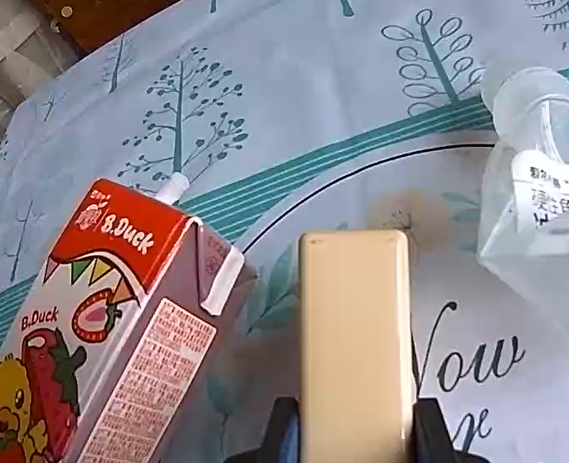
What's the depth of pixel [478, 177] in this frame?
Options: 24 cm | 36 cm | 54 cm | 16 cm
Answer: 16 cm
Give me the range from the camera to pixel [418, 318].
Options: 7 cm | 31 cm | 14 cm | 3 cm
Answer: 14 cm
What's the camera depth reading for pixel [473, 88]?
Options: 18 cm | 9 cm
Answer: 18 cm
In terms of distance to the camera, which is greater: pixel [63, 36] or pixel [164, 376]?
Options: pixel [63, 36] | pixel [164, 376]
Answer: pixel [63, 36]
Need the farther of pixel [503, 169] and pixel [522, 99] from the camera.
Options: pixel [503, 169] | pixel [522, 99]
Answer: pixel [522, 99]
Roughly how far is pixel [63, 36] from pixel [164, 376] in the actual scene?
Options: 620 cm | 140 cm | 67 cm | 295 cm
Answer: 140 cm
